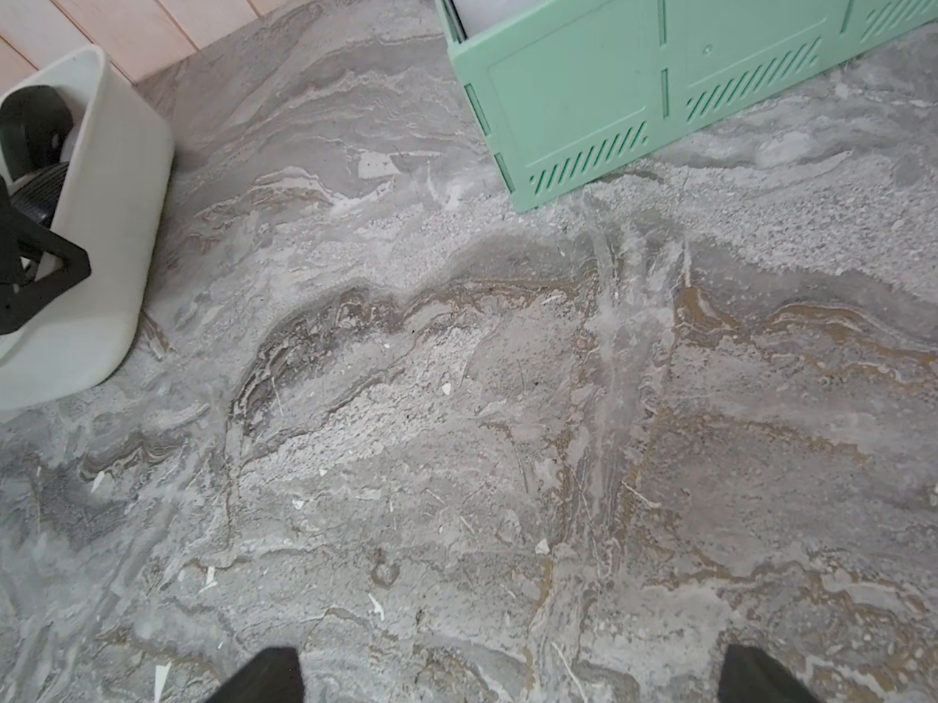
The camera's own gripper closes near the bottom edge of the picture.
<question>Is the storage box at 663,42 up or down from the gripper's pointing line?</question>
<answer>up</answer>
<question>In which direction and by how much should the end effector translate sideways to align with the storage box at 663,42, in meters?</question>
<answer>right: 0.06</answer>
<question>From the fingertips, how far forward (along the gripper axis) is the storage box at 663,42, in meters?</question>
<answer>0.18</answer>
